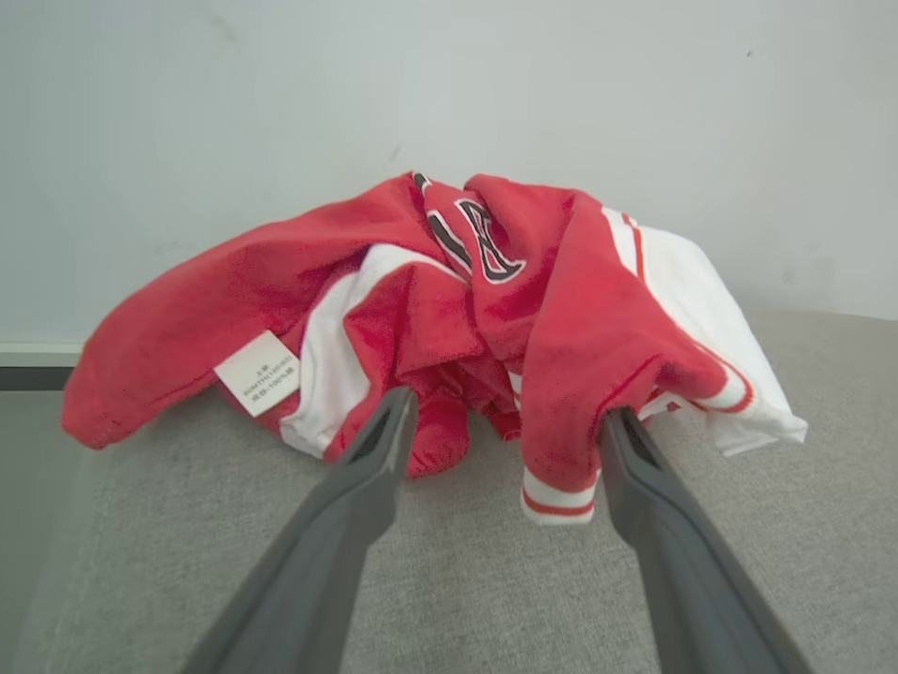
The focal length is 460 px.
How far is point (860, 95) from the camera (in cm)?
56.5
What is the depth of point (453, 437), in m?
0.174
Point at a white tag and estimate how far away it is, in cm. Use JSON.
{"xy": [258, 373], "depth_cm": 17.4}
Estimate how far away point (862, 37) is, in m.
0.510
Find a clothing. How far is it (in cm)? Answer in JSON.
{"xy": [493, 309], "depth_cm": 15.7}
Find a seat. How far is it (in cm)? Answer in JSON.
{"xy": [847, 524], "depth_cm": 21.1}
